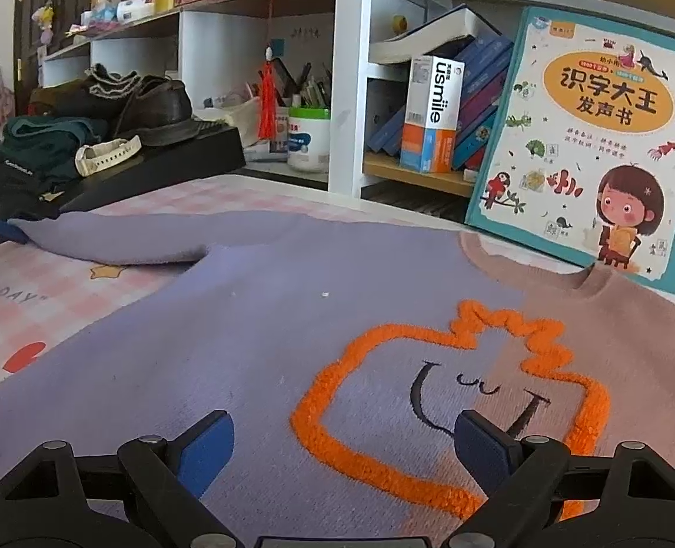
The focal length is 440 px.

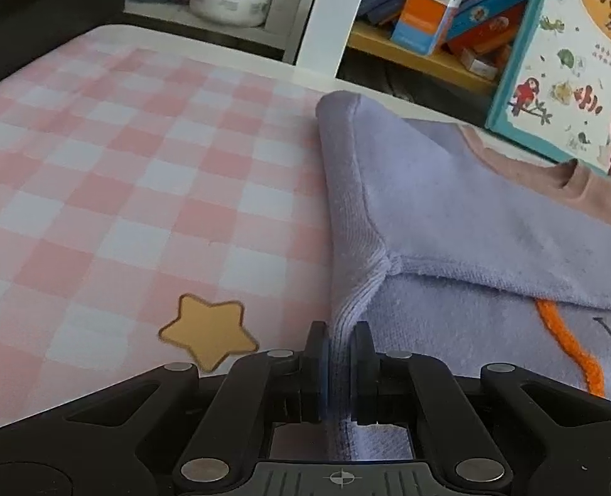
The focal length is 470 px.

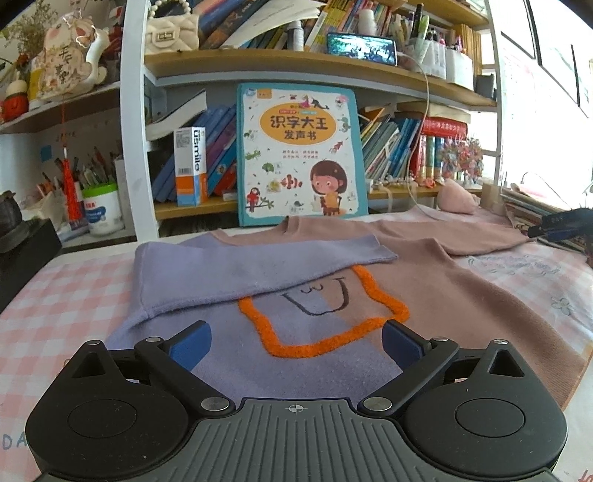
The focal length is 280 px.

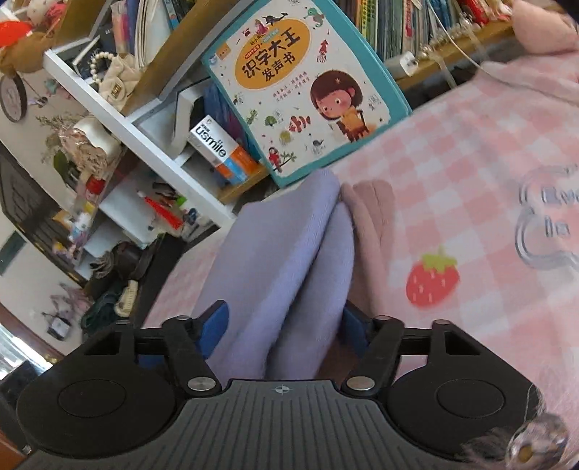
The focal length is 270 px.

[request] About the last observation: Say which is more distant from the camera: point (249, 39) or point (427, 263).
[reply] Point (249, 39).
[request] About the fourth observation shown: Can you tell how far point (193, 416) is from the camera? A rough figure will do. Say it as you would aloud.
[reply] Forty-four millimetres.
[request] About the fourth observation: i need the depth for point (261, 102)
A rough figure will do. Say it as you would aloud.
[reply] Three hundred eighty-nine millimetres.
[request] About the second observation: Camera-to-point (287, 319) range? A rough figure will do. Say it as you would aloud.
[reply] One hundred eighty-one millimetres.
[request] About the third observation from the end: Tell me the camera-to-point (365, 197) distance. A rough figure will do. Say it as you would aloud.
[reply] Two hundred twenty-nine millimetres.
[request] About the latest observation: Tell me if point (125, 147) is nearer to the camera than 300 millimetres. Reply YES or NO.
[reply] NO.
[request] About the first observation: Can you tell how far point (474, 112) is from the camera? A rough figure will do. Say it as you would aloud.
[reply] Five hundred fourteen millimetres.
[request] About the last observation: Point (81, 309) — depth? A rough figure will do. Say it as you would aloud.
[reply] Two thousand twenty-nine millimetres.
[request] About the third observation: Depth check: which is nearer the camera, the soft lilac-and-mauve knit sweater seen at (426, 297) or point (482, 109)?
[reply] The soft lilac-and-mauve knit sweater seen at (426, 297).
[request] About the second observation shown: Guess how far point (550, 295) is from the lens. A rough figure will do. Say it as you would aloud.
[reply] Two hundred fifteen millimetres.
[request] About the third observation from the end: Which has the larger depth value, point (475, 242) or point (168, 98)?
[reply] Point (168, 98).
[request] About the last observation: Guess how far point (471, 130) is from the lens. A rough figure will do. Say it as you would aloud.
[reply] Two hundred one millimetres.
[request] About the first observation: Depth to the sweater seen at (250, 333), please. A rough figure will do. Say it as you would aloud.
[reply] Two hundred forty-three millimetres.
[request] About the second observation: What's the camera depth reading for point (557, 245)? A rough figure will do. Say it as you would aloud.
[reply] Two hundred fifty-seven millimetres.
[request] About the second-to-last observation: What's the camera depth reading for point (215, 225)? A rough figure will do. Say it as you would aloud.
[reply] Five hundred sixteen millimetres.
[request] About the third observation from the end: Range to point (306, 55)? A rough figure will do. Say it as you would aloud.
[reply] Four hundred eleven millimetres.
